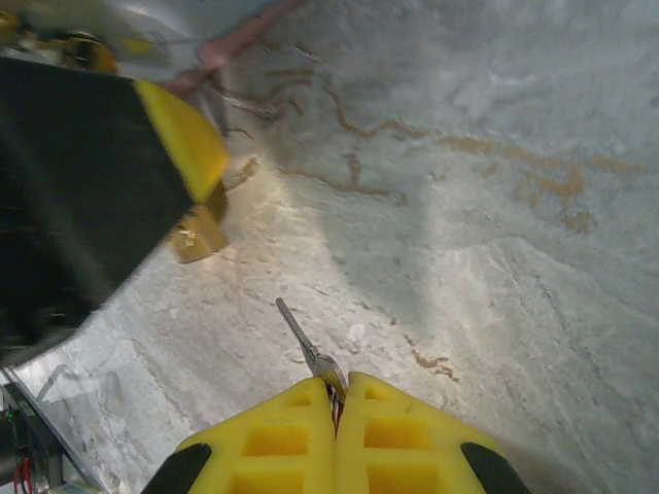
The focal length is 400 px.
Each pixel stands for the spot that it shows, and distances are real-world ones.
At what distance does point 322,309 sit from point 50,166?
0.247 feet

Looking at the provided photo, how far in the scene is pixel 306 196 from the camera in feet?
0.40

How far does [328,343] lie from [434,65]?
7.9 centimetres

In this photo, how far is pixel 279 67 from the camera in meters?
0.12

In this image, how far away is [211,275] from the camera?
0.525 ft

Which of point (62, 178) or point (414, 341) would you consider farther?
point (414, 341)

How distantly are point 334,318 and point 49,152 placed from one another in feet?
0.26

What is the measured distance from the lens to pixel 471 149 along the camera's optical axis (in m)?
0.09

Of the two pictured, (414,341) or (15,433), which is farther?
(15,433)

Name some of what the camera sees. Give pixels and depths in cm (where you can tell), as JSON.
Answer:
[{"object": "tiny brass-yellow padlock", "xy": [198, 237]}, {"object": "thin silver metal key", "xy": [297, 331], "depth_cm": 12.8}]

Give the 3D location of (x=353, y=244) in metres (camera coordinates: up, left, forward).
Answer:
(0.001, -0.006, 0.110)

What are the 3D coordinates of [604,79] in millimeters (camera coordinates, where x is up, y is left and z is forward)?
(29, -48, 70)

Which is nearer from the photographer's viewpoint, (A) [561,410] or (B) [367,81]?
(A) [561,410]

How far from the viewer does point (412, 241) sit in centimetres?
9.8

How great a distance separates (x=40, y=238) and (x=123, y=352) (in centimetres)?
17.8

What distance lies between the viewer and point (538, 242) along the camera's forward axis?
0.258 ft

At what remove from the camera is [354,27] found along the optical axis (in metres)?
0.10

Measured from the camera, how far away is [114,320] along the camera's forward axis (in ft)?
0.77
